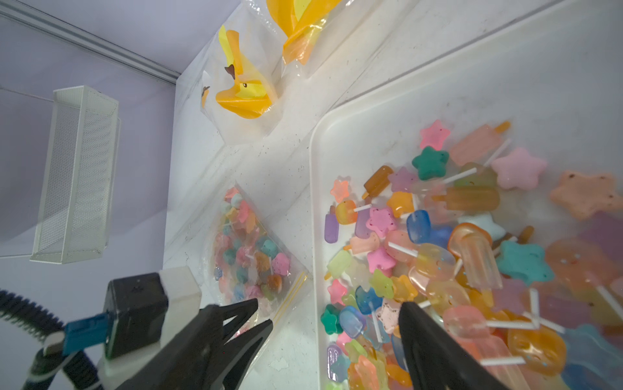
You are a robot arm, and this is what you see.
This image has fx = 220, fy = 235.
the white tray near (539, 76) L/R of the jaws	Right
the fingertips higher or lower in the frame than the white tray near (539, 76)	Lower
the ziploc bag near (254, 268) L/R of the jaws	Left
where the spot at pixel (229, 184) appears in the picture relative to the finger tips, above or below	Above
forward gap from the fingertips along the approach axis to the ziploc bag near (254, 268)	15.1cm
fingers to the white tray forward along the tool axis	8.4cm
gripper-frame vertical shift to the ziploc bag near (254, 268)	Down 12.6cm
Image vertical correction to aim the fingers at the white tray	Up
